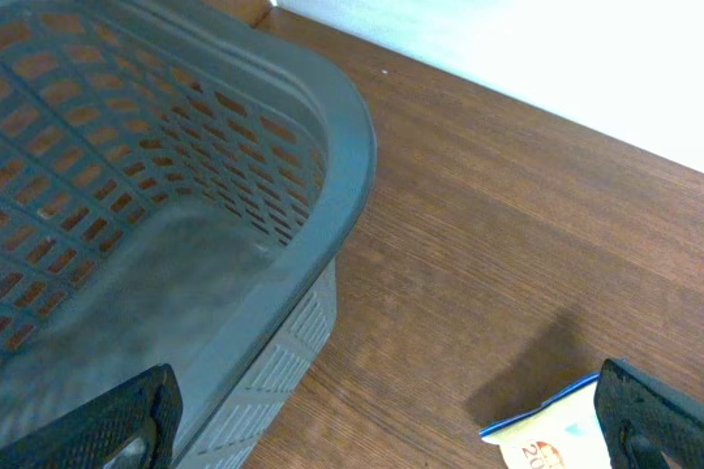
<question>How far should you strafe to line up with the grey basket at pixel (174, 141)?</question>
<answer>Left 190mm</answer>
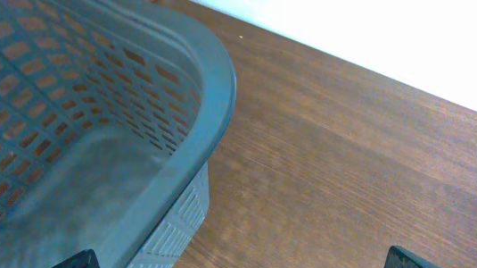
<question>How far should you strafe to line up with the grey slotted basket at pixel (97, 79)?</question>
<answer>Left 176mm</answer>
